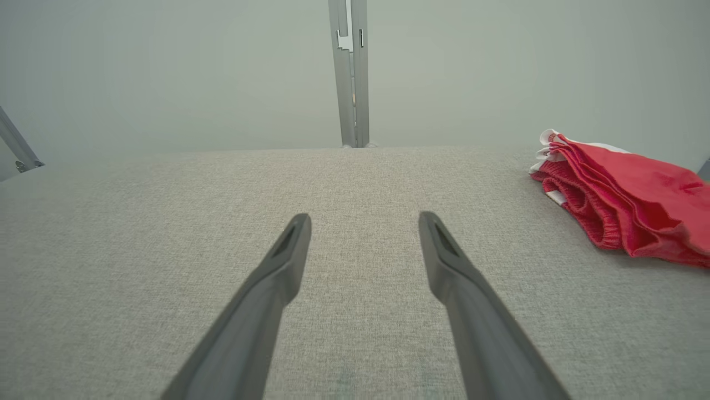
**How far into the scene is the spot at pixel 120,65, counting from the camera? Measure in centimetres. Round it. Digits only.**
64

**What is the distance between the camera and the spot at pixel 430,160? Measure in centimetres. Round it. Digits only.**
38

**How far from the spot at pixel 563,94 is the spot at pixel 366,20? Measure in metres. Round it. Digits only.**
0.49

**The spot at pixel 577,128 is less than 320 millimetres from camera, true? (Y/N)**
N

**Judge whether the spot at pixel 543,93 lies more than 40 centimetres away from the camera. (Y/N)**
Y

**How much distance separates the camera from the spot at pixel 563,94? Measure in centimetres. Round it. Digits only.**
63

